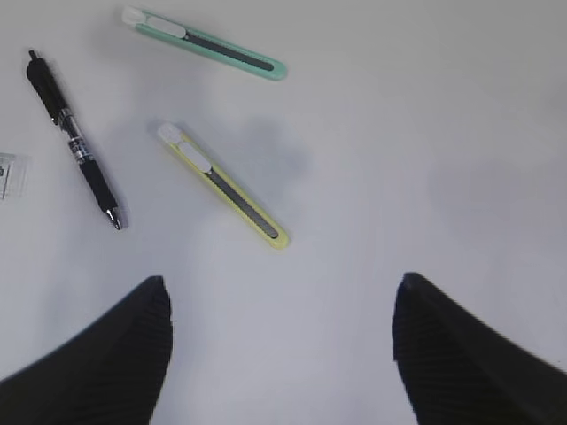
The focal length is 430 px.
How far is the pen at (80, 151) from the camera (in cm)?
31.3
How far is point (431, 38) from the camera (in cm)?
36.9
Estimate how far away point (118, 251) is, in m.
0.318
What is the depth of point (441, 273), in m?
0.345
